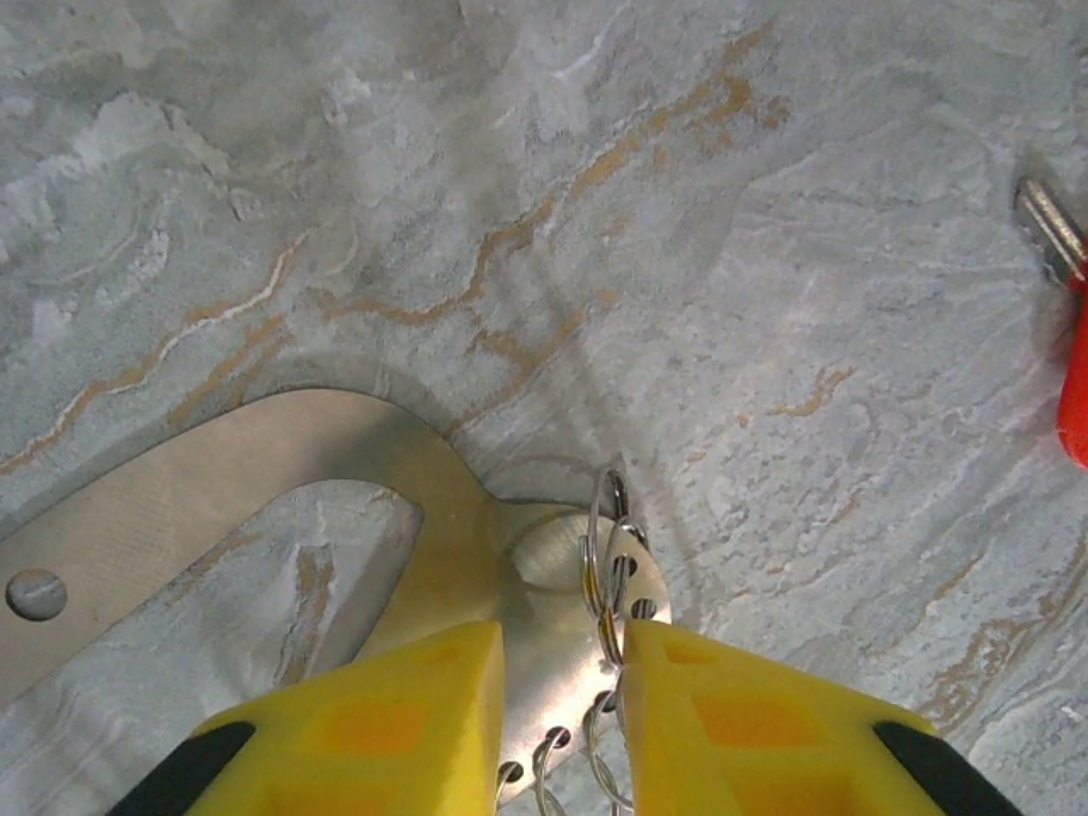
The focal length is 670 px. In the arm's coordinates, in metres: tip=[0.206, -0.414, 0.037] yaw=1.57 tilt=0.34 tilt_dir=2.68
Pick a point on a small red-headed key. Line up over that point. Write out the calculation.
Small red-headed key: pixel (1056, 230)
Spot straight below the gripper: (545, 606)
Offset right in the image ~ 0.086 m
Offset up in the image ~ 0.060 m
Image right, in the arm's axes = (cos(yaw), sin(yaw)) = (cos(1.57), sin(1.57)) = (0.001, 1.000)
Image up, in the arm's axes = (-sin(yaw), cos(yaw)) = (-1.000, 0.001)
Move = offset right * image right + offset up * image up = 0.086 * (0.001, 1.000) + 0.060 * (-1.000, 0.001) = (-0.060, 0.086) m
New position = tip + move = (0.206, -0.414) + (-0.060, 0.086) = (0.146, -0.328) m
Length of the move = sqrt((-0.060)**2 + 0.086**2) = 0.105 m
Already lined up (within 0.02 m)? 0.105 >= 0.02, so no
